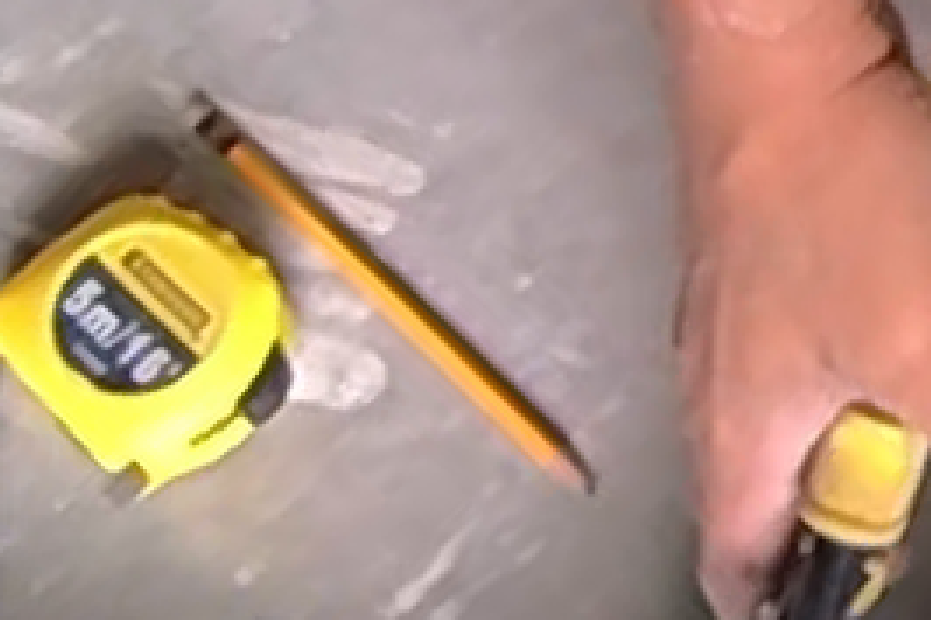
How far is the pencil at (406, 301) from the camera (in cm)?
60.1
